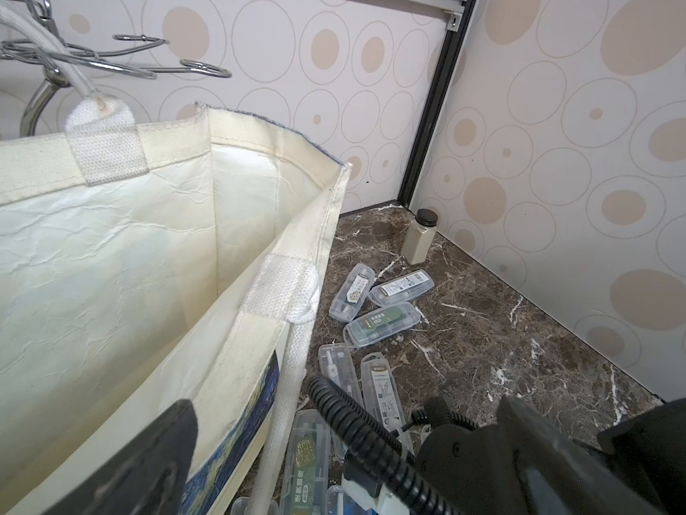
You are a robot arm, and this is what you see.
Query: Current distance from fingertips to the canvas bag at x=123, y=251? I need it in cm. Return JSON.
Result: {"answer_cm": 22.4}
